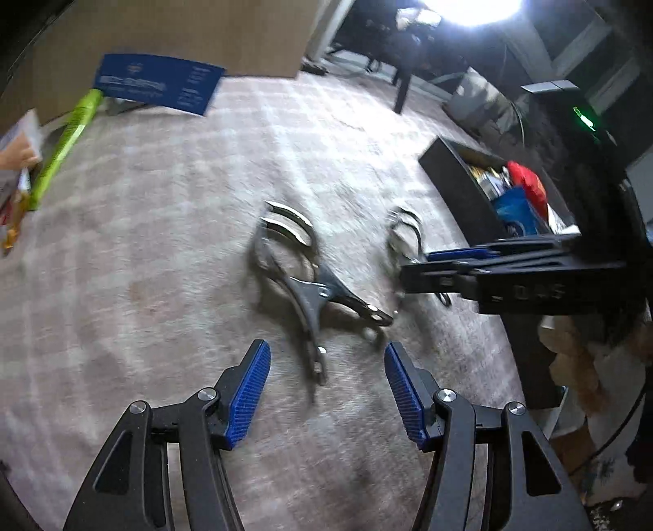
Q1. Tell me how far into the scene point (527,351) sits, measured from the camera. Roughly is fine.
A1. about 19 centimeters

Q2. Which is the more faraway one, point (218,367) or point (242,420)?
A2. point (218,367)

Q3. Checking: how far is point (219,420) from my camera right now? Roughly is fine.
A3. about 7 centimeters

